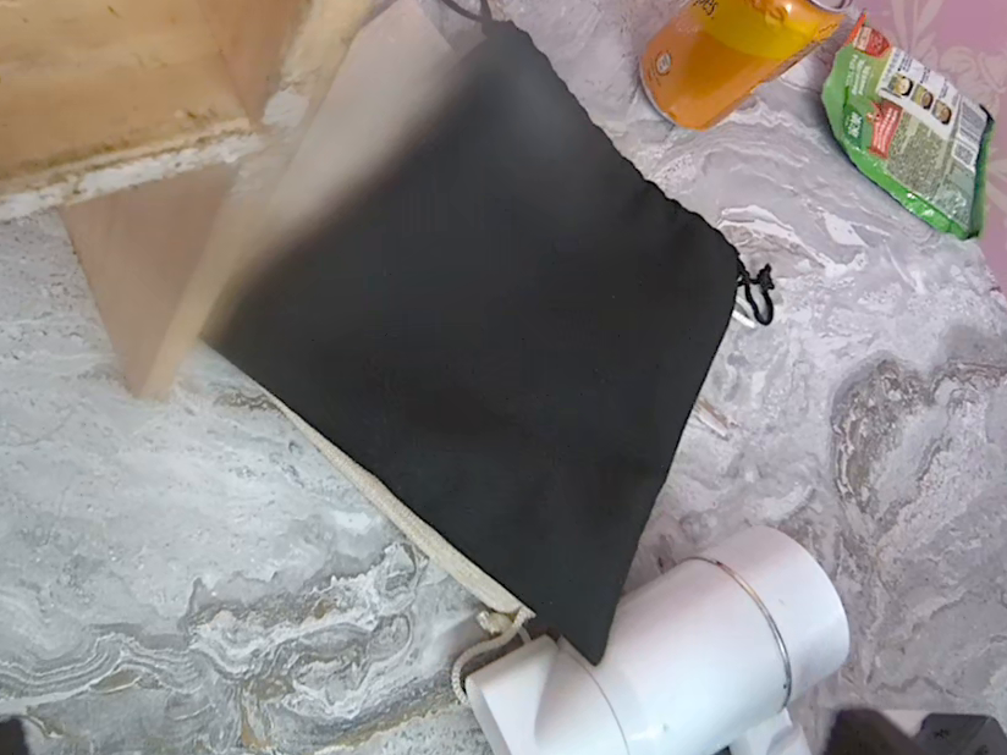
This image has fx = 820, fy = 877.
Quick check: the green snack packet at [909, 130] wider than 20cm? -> no
